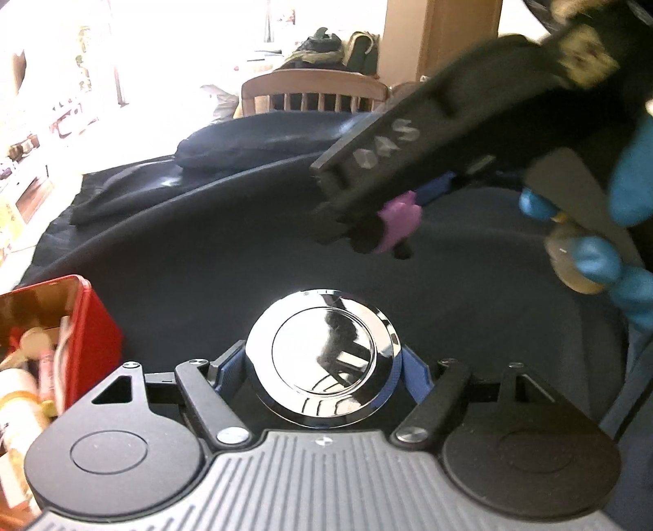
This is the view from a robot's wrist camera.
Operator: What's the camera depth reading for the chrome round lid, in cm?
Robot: 13.3 centimeters
